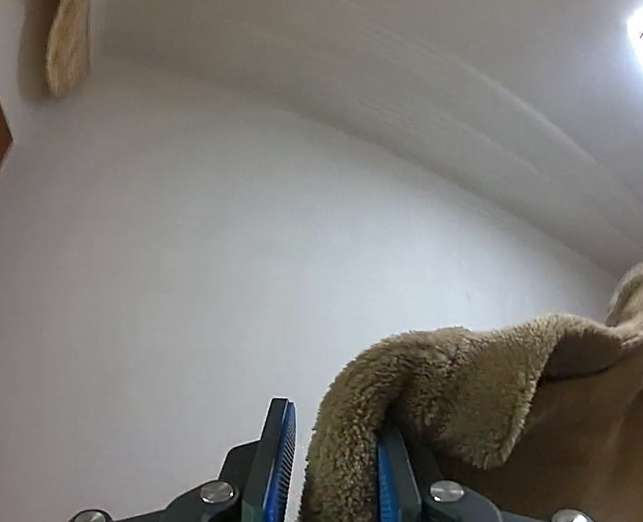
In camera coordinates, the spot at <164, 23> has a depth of one hundred eighty-four centimetres.
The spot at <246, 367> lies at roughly one hundred eighty-four centimetres from the camera.
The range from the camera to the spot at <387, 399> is ten centimetres.
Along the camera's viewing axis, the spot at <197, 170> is two hundred three centimetres out.
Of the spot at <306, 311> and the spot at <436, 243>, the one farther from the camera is the spot at <436, 243>.
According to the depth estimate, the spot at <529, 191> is two hundred fifty-eight centimetres from the camera.
